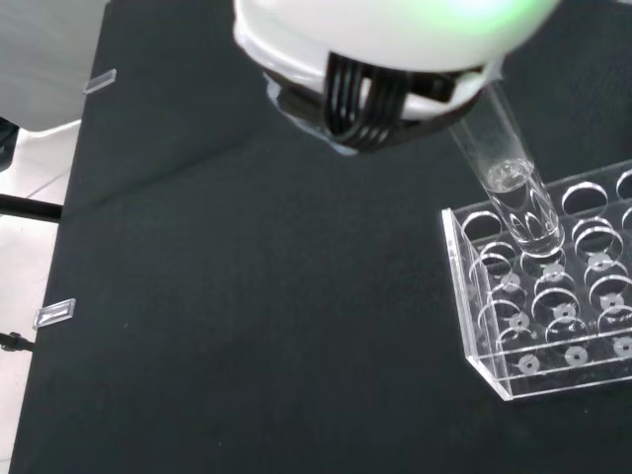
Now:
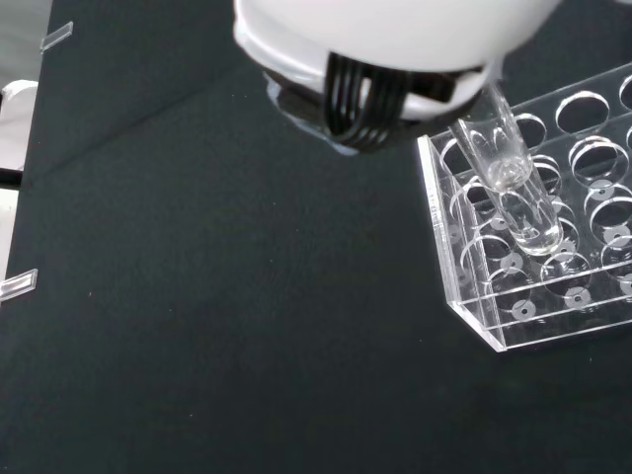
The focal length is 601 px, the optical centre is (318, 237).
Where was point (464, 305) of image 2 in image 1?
[479, 360]
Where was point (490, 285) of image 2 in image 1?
[501, 344]
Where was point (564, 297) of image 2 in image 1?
[565, 356]
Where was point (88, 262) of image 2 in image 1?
[124, 295]
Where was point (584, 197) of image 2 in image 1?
[584, 270]
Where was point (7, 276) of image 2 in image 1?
[45, 304]
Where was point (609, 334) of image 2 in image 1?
[606, 389]
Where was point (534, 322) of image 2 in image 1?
[538, 376]
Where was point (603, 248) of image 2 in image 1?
[600, 316]
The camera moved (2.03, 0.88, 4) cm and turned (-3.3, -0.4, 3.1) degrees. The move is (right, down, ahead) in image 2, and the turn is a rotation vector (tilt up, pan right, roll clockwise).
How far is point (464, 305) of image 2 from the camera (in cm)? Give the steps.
Same point in image 1: (479, 360)
Lens distortion: small
With the camera's turn undone = (479, 360) rotated by (3.3, 0.4, -3.1) degrees = (487, 316)
Parallax in x = 487 - 464 = 23 px
Pixels from centre = 487 - 318 = 169 px
Depth = (focal length * move right - pixels from centre * move ahead) / parallax = (601 * 2.03 - 169 * 4) / 23 = (1220.03 - 676) / 23 = 544.03 / 23 = 23.7 cm
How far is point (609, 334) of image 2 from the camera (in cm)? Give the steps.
Same point in image 1: (606, 389)
Lens distortion: small
With the camera's turn undone = (606, 389) rotated by (3.3, 0.4, -3.1) degrees = (614, 337)
Parallax in x = 614 - 609 = 5 px, too small to triangulate
Depth by eye ≈ 26.3 cm
